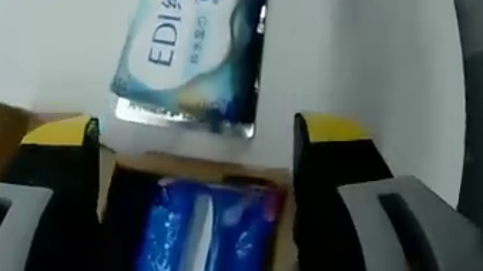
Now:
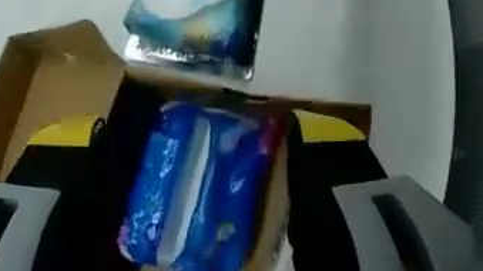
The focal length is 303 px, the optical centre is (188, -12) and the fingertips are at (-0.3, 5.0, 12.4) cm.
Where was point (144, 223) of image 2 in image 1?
out of view
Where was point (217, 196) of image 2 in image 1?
[224, 266]
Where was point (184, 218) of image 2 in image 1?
out of view
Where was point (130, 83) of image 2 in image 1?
[122, 170]
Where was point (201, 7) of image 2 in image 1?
[194, 76]
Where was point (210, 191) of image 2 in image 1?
[216, 263]
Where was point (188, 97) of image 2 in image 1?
[187, 175]
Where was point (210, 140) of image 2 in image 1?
[212, 217]
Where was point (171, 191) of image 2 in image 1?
[178, 262]
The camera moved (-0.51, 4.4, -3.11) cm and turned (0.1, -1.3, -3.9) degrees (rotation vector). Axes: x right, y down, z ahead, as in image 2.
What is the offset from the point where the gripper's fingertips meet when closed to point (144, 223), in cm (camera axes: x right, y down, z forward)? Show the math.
Match in image 1: out of view, so can't triangulate
Depth: about 15.8 cm
Right of the camera: about -3.0 cm
Down from the camera: about 15.9 cm
From the fingertips = (right, down, depth) - fingertips = (-3.0, 15.9, 15.8) - (-0.3, 5.0, 12.4) = (-2.7, 10.9, 3.4) cm
Is that point where the fingertips would close? no
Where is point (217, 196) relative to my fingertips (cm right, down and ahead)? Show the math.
Match in image 1: (224, 266)
Lens distortion: too large to triangulate
Depth: about 16.0 cm
Right of the camera: about 1.8 cm
Down from the camera: about 13.3 cm
From the fingertips = (right, down, depth) - fingertips = (1.8, 13.3, 16.0) - (-0.3, 5.0, 12.4) = (2.1, 8.3, 3.6) cm
Is that point where the fingertips would close? no
